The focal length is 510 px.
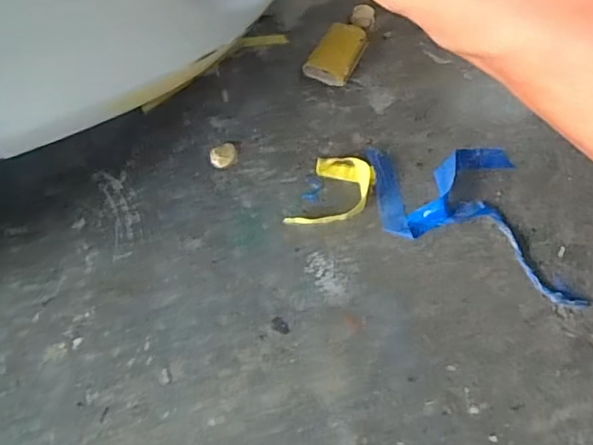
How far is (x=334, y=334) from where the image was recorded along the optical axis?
1.692 ft

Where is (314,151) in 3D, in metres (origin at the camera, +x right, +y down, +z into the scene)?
(0.021, -0.083, 0.598)

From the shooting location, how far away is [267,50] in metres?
0.652

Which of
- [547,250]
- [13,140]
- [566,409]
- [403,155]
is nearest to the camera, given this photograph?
[13,140]

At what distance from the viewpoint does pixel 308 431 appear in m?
0.483

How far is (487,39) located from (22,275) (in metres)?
0.536

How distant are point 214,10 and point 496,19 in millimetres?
241

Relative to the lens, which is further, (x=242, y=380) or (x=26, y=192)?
(x=26, y=192)

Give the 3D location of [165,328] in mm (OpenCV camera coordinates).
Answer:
(-130, 105, 533)

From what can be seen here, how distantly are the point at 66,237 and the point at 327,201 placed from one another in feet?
0.938

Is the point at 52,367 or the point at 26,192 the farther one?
the point at 26,192

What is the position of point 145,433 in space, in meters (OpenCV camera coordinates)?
(-0.137, 0.193, 0.497)

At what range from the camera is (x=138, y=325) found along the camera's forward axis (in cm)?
53.7

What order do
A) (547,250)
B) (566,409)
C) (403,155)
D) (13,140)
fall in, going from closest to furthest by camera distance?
1. (13,140)
2. (566,409)
3. (547,250)
4. (403,155)

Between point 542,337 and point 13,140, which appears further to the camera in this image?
point 542,337

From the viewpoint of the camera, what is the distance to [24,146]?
408 mm

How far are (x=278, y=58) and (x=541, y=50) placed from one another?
496 millimetres

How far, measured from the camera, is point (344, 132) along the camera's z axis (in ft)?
1.987

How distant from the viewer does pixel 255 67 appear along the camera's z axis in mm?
648

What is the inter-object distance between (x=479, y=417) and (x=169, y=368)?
0.977 ft

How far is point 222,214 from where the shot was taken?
57.8 cm

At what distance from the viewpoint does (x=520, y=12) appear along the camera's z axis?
0.190 metres

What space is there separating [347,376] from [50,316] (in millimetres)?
305
